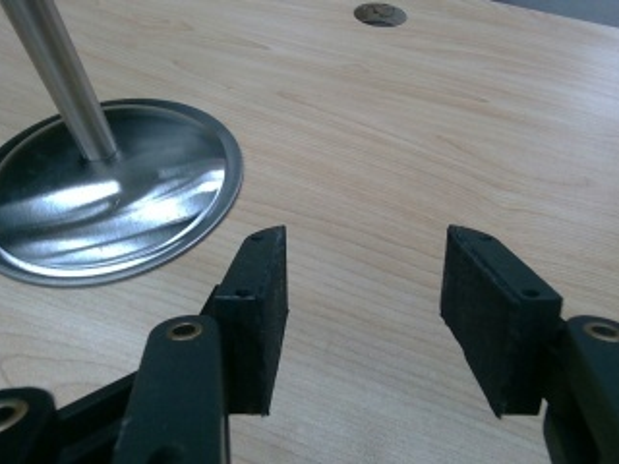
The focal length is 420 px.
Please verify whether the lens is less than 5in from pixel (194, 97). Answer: no
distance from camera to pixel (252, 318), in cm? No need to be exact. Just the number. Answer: 7
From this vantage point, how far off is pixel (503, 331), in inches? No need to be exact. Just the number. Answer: 3
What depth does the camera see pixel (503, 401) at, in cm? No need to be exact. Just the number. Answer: 8
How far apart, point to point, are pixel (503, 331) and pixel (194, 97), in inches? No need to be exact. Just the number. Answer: 11
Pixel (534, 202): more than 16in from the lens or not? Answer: no
